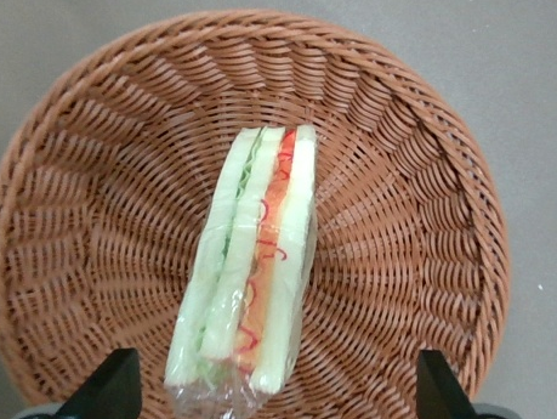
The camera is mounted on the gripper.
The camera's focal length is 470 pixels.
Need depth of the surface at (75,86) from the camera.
about 10.1 in

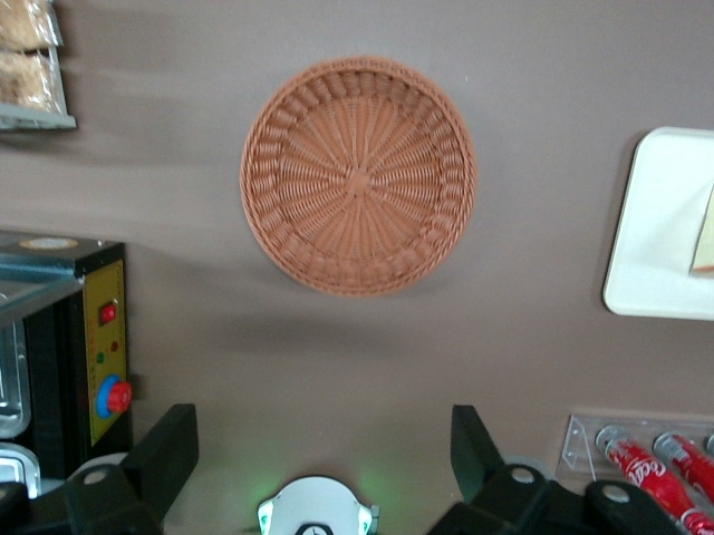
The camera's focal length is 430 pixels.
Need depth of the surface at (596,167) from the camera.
about 23.4 in

